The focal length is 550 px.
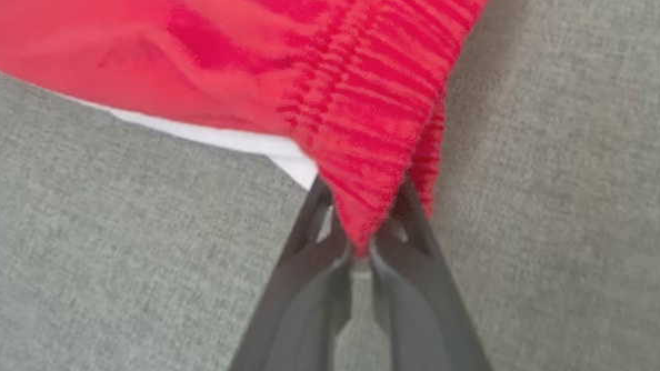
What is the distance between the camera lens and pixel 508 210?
0.349ft

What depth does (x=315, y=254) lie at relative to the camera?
80 millimetres

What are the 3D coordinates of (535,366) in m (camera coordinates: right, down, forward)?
(0.037, 0.032, 0.100)

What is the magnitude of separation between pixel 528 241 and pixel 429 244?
34 millimetres

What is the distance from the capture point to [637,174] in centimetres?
9.9

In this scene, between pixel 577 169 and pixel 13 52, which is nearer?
pixel 577 169

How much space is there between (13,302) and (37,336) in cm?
1.2

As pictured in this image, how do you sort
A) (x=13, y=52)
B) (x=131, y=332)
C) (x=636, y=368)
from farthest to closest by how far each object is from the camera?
(x=13, y=52), (x=131, y=332), (x=636, y=368)

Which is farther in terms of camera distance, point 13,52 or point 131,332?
point 13,52

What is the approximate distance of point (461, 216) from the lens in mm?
110

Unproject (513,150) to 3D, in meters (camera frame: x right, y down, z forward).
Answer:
(0.037, -0.007, 0.109)

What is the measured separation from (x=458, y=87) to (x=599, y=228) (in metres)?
0.040

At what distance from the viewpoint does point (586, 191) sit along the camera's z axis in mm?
102

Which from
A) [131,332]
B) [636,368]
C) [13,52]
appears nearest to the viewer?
[636,368]

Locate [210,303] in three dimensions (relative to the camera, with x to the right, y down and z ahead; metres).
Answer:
(-0.026, 0.025, 0.125)

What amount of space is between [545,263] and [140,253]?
0.090 meters

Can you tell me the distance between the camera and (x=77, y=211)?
0.144 m

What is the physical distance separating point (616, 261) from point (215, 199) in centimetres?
8.6

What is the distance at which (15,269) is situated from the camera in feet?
0.485

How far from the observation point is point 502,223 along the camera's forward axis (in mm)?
106

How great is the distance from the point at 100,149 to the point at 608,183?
0.121m

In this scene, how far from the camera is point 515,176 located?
0.352 ft

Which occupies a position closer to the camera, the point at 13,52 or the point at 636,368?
the point at 636,368
